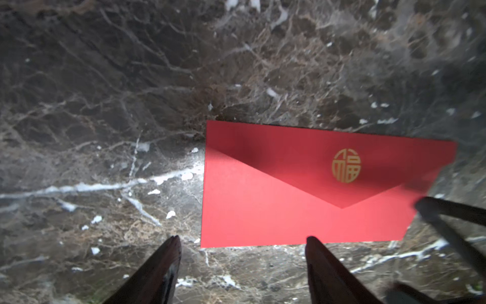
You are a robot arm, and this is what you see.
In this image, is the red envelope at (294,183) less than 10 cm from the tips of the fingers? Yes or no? Yes.
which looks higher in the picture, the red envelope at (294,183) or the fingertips The red envelope at (294,183).
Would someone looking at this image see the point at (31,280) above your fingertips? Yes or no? No.
